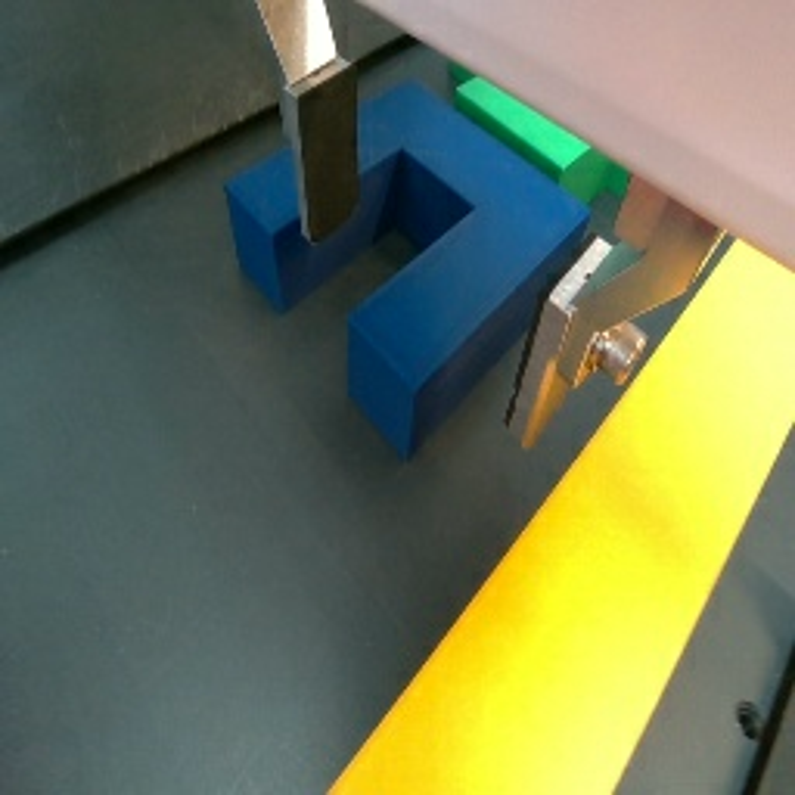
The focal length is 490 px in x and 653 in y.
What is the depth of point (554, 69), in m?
0.066
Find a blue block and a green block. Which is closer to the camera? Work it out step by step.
Blue block: pixel (492, 234), depth ≈ 17.7 cm
Green block: pixel (554, 150), depth ≈ 20.5 cm
Depths: 17.7 < 20.5
Answer: blue block
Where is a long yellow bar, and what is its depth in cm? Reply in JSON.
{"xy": [554, 675], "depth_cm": 10.0}
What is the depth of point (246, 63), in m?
0.243
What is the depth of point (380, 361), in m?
0.150
